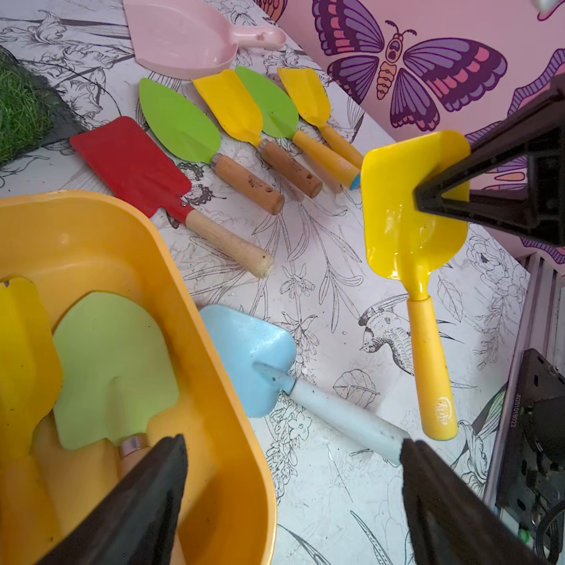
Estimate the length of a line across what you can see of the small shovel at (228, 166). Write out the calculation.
Physical span ≈ 18.6 cm
Endpoints: (139, 92), (280, 210)
Span in pixels = √((280 - 139)² + (210 - 92)²) = 184 px
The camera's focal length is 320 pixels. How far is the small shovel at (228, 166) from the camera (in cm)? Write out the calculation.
Distance = focal length · physical span / span in pixels = 320 · 18.6 / 184 = 32.3 cm
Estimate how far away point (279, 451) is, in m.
0.24
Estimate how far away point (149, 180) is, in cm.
28.8
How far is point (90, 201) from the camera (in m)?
0.20
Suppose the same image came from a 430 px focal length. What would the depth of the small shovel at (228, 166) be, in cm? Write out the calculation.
Distance = focal length · physical span / span in pixels = 430 · 18.6 / 184 = 43.5 cm
